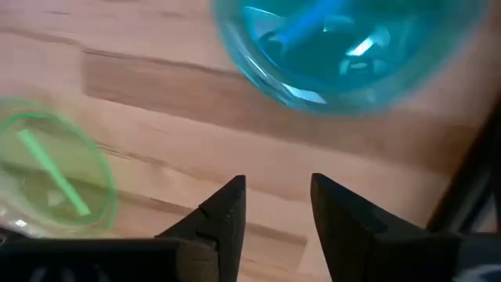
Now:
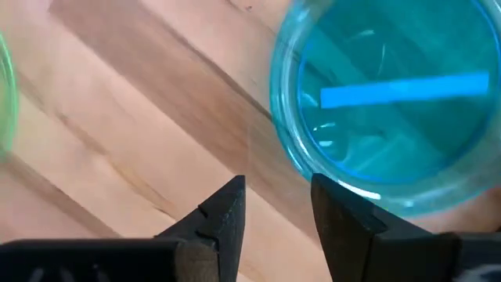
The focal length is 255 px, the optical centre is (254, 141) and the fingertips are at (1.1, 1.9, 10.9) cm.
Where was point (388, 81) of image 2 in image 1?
out of view
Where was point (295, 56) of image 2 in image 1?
[236, 20]
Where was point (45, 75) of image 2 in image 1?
[107, 134]
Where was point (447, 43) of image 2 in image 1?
out of view
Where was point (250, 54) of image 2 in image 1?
[206, 41]
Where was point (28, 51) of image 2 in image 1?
[90, 124]
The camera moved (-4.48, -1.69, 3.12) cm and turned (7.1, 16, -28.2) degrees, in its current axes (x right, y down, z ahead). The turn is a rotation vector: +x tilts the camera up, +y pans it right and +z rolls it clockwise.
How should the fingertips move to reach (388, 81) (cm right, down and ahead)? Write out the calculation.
Same point in image 1: out of view, so can't triangulate
Depth ≈ 15.0 cm
Right of the camera = (x − centre x) × depth ÷ focal length = (388 − 254) × 15.0 ÷ 255 = 7.9 cm
Down from the camera = (y − centre y) × depth ÷ focal length = (81 − 141) × 15.0 ÷ 255 = -3.5 cm
Offset = (right, down, depth) − fingertips = (7.9, -3.5, 15.0) − (1.1, 1.9, 10.9) = (6.8, -5.4, 4.1) cm
Between the fingers? no
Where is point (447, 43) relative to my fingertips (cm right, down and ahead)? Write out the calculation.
Same point in image 1: out of view, so can't triangulate
Depth ≈ 14.6 cm
Right of the camera ≈ 11.2 cm
Down from the camera ≈ -5.7 cm
Offset = (right, down, depth) − fingertips = (11.2, -5.7, 14.6) − (1.1, 1.9, 10.9) = (10.1, -7.6, 3.7) cm
Between the fingers? no
